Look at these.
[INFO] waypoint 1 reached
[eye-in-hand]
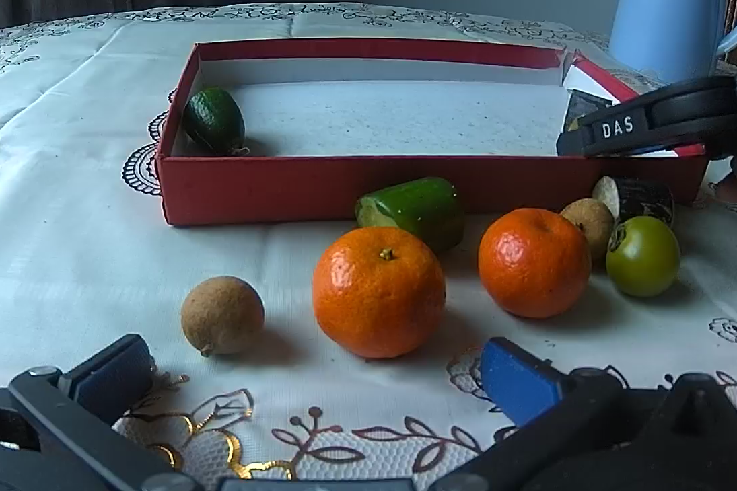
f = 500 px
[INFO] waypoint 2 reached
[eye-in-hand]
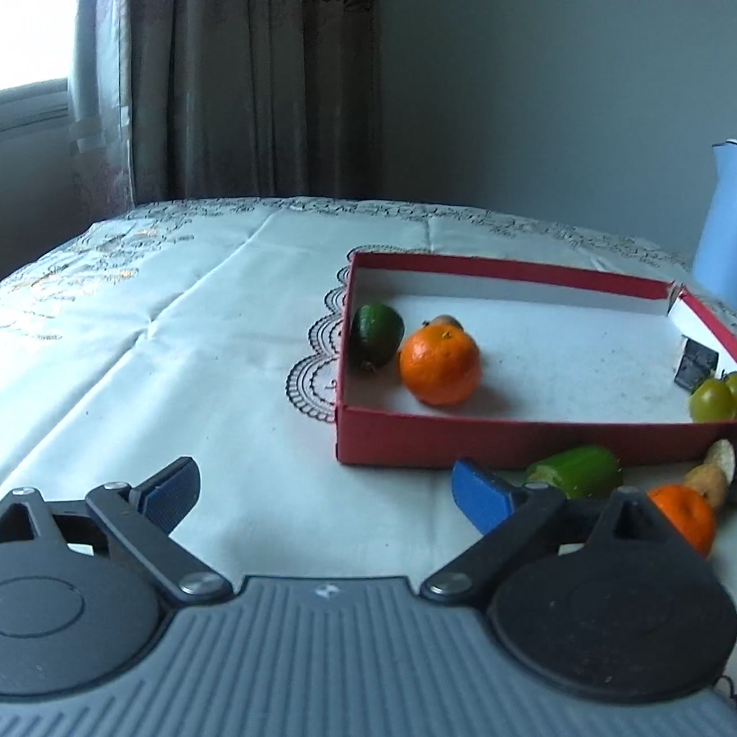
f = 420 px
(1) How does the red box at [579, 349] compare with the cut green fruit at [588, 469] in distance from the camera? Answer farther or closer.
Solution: farther
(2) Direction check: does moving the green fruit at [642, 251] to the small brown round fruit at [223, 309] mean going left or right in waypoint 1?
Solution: left
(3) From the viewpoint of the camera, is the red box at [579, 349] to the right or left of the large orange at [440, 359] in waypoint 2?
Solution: right
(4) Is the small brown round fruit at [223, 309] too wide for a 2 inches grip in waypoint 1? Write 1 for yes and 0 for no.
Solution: 0
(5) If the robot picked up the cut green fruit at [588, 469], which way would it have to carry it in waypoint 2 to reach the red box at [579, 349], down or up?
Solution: up
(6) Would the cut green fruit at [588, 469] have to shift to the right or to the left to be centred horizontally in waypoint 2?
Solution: left
